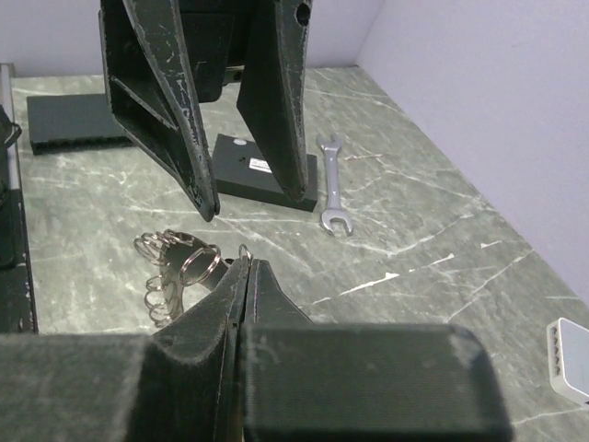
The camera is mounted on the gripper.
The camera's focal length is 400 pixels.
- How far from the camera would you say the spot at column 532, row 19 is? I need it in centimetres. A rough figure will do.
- 62 centimetres, roughly.
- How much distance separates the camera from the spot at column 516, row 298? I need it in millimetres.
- Depth: 589 millimetres.
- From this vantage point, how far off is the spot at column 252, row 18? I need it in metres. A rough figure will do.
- That's 0.19 metres.
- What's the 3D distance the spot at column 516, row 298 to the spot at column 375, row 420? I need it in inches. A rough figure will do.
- 25 inches
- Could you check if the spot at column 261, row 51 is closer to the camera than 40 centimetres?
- Yes.
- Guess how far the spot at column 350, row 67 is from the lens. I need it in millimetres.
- The spot at column 350, row 67 sits about 915 millimetres away.
